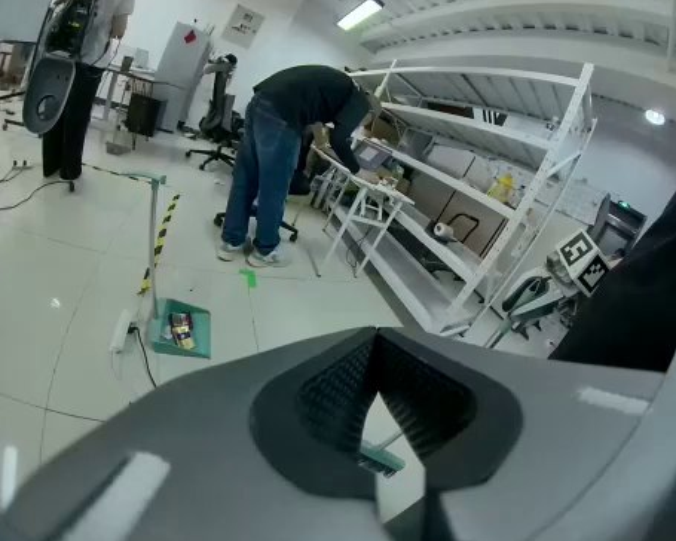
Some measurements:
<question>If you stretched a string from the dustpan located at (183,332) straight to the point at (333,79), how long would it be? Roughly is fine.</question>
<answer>135 cm.</answer>
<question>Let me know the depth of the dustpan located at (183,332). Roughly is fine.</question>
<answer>88 cm.</answer>
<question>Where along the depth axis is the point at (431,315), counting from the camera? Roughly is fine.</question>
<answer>143 cm.</answer>
